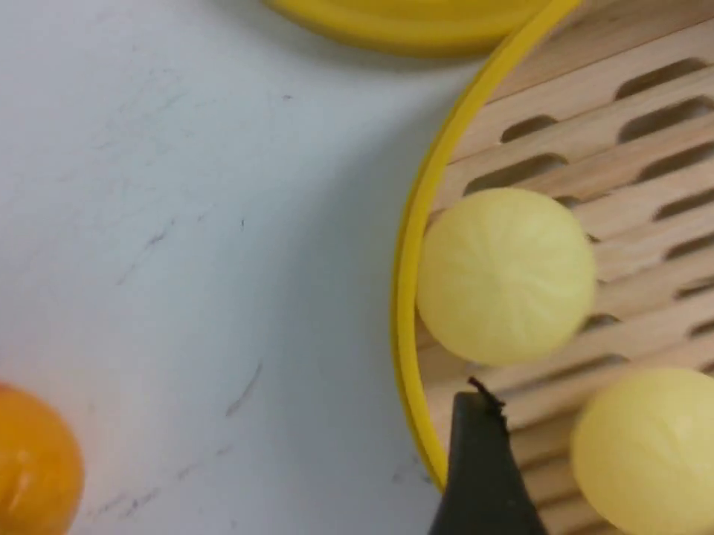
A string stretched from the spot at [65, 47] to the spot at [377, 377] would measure 6.8 inches.
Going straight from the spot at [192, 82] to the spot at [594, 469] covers 7.7 inches.
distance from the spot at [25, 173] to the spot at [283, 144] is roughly 4.0 inches
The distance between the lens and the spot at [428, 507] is 10.3 inches.
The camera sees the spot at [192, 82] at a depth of 10.1 inches.
